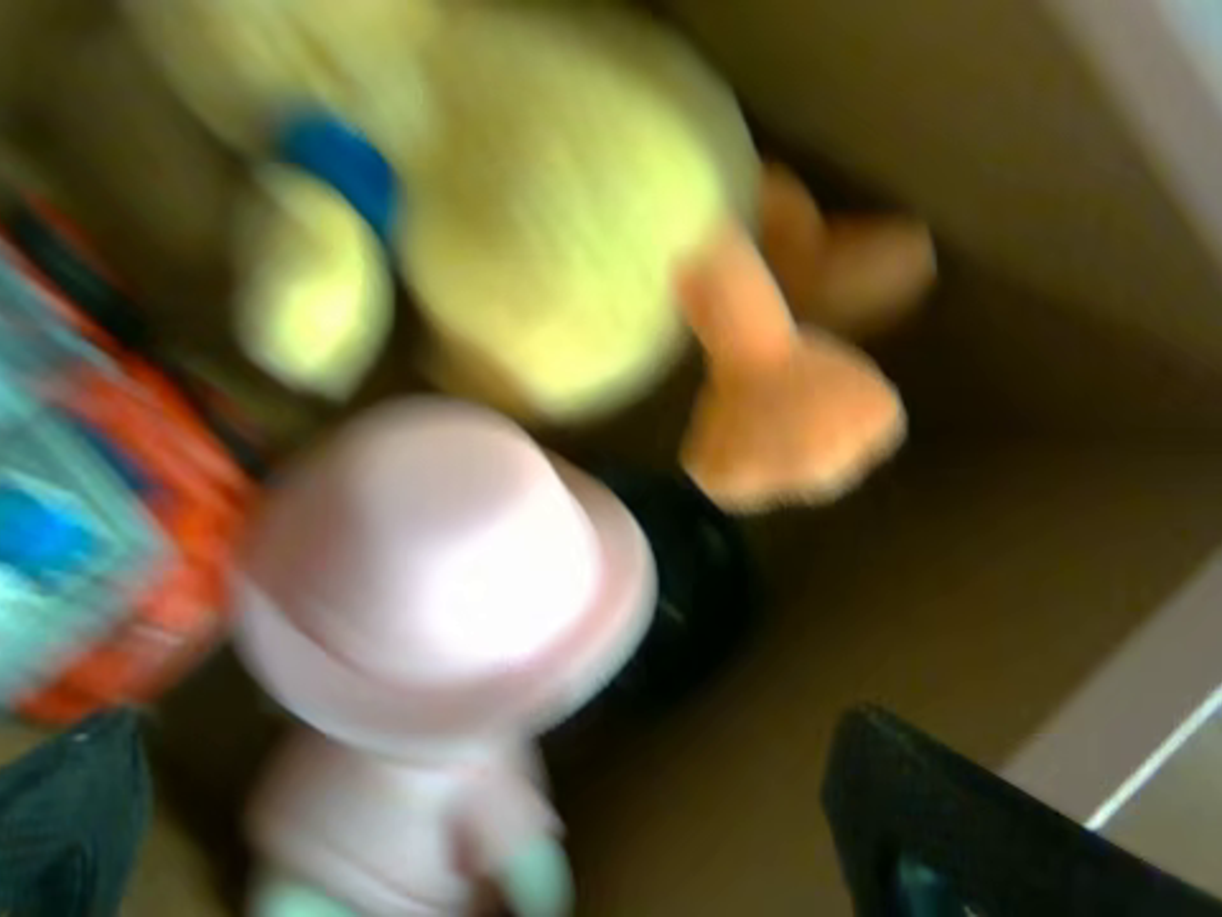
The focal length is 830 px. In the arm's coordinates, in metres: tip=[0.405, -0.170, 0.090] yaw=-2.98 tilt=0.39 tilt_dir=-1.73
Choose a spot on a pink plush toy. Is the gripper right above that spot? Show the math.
Pink plush toy: at (446, 574)
Going straight down, the gripper lands at: (460, 664)
Error right in the image ~ -0.002 m
Error up in the image ~ 0.014 m
Image right, in the arm's axes = (cos(yaw), sin(yaw)) = (cos(-2.98), sin(-2.98)) = (-0.987, -0.161)
Image up, in the arm's axes = (-sin(yaw), cos(yaw)) = (0.161, -0.987)
Move = error right * image right + error up * image up = -0.002 * (-0.987, -0.161) + 0.014 * (0.161, -0.987) = (0.004, -0.013) m
Target = tip + move = (0.405, -0.170) + (0.004, -0.013) = (0.409, -0.183) m
Length of the move = sqrt(0.004**2 + (-0.013)**2) = 0.014 m
Lined up (within 0.02 m)? 0.014 < 0.02, so yes
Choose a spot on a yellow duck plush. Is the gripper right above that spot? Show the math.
Yellow duck plush: at (548, 118)
Going straight down, the gripper lands at: (460, 664)
Error right in the image ~ 0.015 m
Error up in the image ~ 0.085 m
Image right, in the arm's axes = (cos(yaw), sin(yaw)) = (cos(-2.98), sin(-2.98)) = (-0.987, -0.161)
Image up, in the arm's axes = (-sin(yaw), cos(yaw)) = (0.161, -0.987)
Move = error right * image right + error up * image up = 0.015 * (-0.987, -0.161) + 0.085 * (0.161, -0.987) = (-0.001, -0.086) m
Target = tip + move = (0.405, -0.170) + (-0.001, -0.086) = (0.404, -0.256) m
Length of the move = sqrt((-0.001)**2 + (-0.086)**2) = 0.086 m
Lined up (within 0.02 m)? 0.086 >= 0.02, so no
